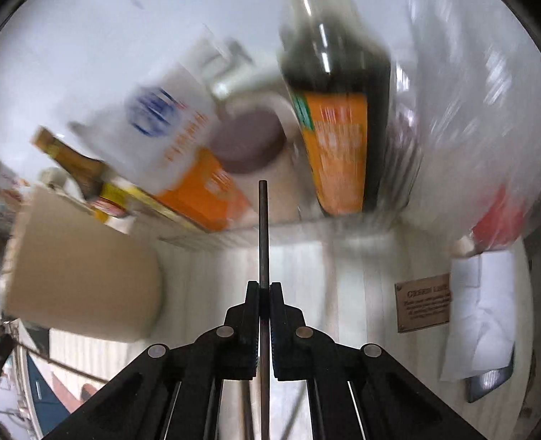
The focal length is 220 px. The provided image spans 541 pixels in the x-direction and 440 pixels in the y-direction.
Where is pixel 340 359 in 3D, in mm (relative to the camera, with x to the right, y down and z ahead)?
(24, 46, 60)

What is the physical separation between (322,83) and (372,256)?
15.2 cm

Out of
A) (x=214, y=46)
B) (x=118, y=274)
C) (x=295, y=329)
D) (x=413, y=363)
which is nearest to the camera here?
(x=295, y=329)

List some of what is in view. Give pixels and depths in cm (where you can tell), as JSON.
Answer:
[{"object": "table", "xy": [358, 274], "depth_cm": 18.0}, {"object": "dark chopstick", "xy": [263, 235]}]

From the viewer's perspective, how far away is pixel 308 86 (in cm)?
9.1

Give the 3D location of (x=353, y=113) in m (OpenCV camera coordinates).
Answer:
(0.041, -0.053, 0.095)

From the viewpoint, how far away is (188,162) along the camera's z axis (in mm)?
176

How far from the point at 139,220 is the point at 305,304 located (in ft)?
0.964

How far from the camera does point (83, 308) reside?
0.143 meters

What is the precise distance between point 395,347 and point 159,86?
289 mm

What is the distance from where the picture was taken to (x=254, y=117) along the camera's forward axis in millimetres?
143

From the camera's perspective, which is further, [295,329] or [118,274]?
[118,274]

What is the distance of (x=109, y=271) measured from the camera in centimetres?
17.7

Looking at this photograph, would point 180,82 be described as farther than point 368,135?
Yes

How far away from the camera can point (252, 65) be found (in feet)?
0.572

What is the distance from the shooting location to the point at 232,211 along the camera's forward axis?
211 millimetres

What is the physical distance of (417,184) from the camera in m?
0.138

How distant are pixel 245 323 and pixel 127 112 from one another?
0.526ft
